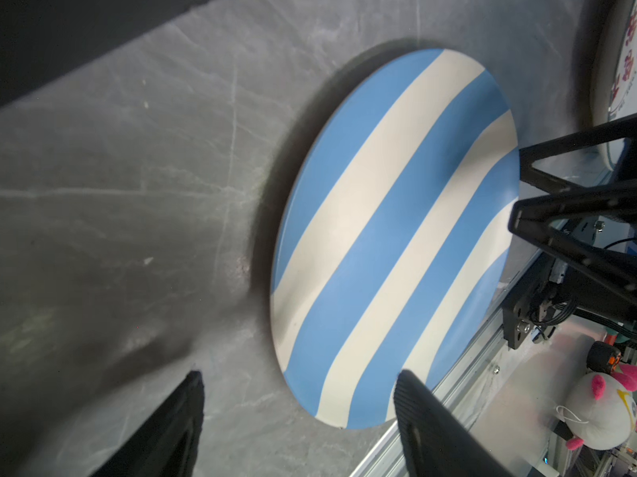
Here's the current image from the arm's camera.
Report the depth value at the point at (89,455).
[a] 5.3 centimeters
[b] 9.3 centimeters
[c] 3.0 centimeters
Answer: b
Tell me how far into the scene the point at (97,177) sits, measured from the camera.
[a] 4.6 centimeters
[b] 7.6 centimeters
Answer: b
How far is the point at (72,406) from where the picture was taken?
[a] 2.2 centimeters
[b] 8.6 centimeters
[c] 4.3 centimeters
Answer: b
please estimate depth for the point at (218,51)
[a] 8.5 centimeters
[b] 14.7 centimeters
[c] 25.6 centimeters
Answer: a
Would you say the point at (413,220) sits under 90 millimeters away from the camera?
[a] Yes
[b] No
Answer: b
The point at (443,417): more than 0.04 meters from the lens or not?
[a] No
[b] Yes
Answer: b
